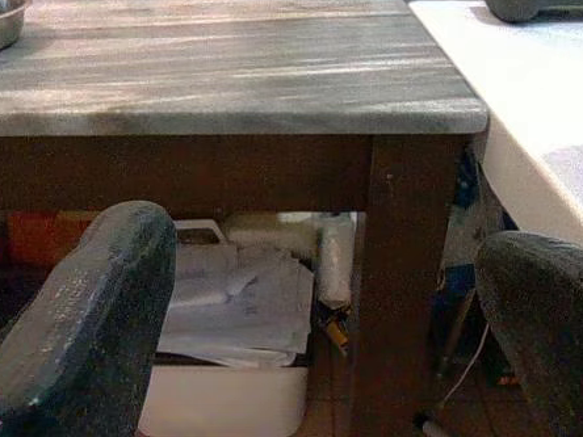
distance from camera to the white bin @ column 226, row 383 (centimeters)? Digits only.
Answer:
88.6
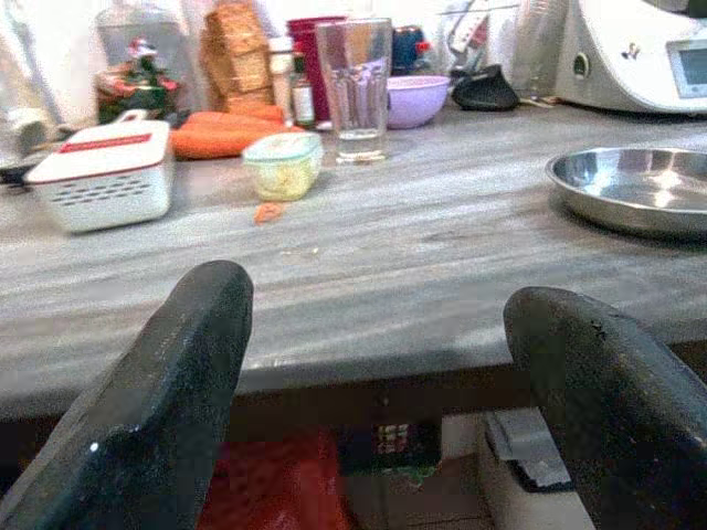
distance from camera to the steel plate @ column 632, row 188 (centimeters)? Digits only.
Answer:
37.0
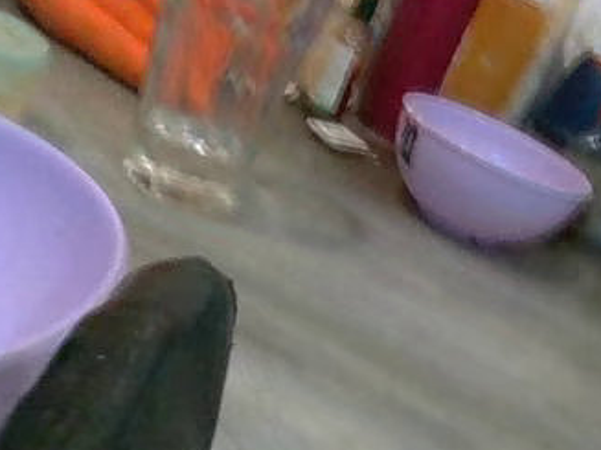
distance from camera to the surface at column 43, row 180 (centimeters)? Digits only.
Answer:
21.3
